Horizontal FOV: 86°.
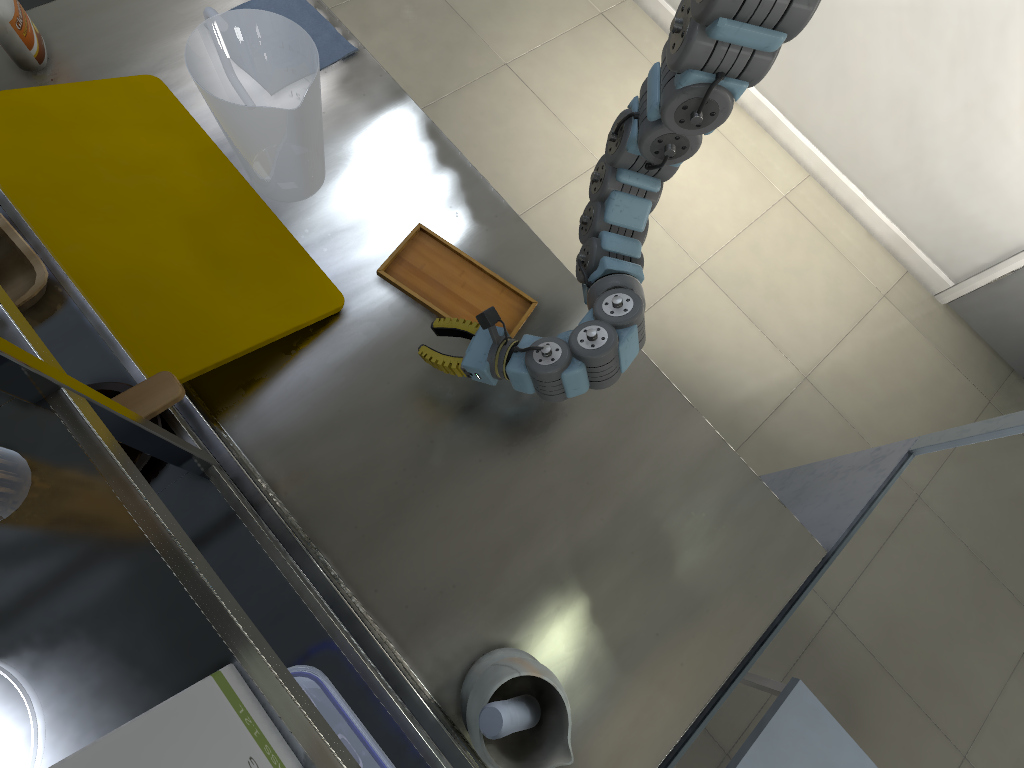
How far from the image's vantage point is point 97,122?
964 mm

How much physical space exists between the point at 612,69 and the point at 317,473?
234.7 centimetres

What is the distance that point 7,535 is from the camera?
31.1 cm

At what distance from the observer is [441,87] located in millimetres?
2278

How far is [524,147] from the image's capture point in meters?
2.262

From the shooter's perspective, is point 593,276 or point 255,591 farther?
point 593,276

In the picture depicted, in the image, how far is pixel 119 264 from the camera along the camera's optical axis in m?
0.858

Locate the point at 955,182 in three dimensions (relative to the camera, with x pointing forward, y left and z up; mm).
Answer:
(2114, -1696, 771)

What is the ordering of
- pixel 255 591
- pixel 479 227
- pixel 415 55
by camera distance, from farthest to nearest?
pixel 415 55, pixel 479 227, pixel 255 591

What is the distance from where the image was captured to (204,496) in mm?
597

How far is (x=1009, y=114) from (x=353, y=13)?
2.475 m

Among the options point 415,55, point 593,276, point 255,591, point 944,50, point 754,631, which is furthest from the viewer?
point 415,55

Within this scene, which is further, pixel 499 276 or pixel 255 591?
pixel 499 276

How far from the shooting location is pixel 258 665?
31.4 cm

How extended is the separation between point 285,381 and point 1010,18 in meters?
2.398

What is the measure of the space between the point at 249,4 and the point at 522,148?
124.8 centimetres

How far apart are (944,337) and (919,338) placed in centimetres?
13.0

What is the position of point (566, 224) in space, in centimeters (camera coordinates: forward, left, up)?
(218.4, -21.5, 63.0)

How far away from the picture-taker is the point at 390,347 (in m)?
1.006

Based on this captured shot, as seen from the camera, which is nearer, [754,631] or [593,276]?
[593,276]

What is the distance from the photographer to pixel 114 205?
0.902m

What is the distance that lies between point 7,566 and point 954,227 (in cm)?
288.9

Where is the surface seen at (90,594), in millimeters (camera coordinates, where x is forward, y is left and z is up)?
(310, 236, -118)
